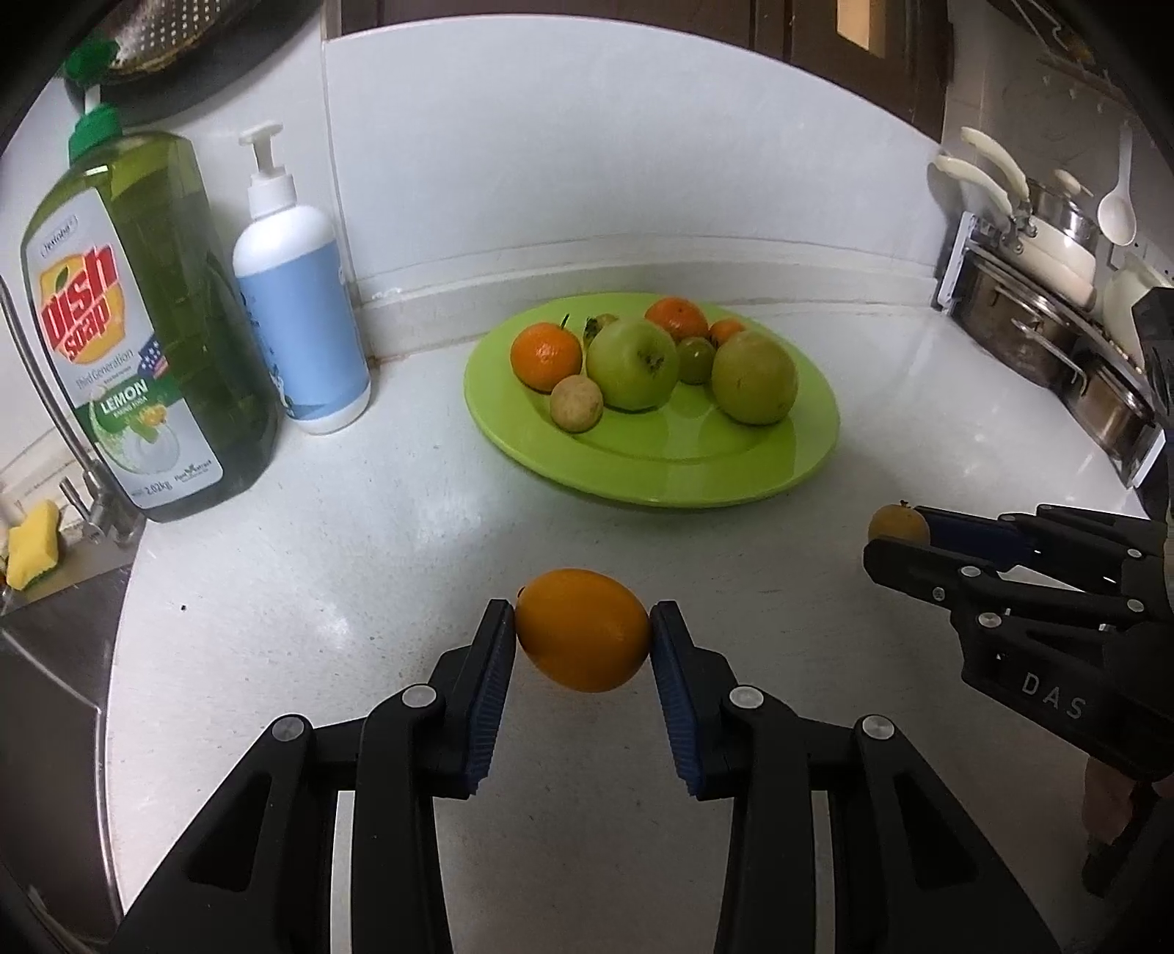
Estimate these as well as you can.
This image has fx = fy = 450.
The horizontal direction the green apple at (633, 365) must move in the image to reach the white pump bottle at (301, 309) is left.
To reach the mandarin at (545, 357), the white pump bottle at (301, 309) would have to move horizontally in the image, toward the right.
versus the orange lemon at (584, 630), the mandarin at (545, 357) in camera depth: farther
